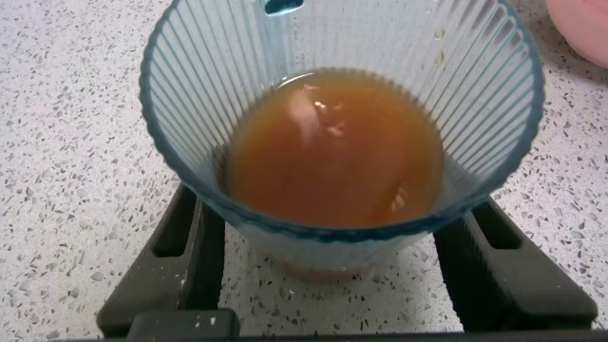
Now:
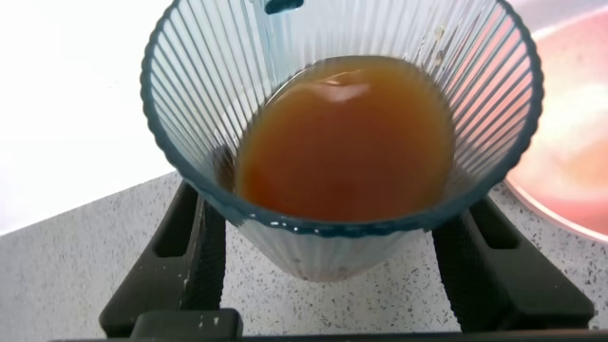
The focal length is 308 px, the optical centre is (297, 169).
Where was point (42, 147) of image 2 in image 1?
out of view
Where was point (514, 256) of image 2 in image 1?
on the gripper
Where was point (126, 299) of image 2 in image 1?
on the gripper
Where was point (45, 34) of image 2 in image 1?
out of view
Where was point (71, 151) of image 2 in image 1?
out of view
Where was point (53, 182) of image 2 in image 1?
out of view
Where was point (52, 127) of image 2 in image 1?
out of view
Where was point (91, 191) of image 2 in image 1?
out of view
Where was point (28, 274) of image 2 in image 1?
out of view
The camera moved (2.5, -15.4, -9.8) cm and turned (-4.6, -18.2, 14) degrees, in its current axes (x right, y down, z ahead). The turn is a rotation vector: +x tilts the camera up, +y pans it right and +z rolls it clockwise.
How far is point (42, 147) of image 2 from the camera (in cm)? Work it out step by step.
Same point in image 1: out of view, so can't triangulate
Estimated depth ~ 35.2 cm
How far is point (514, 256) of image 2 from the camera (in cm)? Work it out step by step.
Same point in image 1: it moves with the camera, so can't triangulate
Estimated depth ~ 7.5 cm
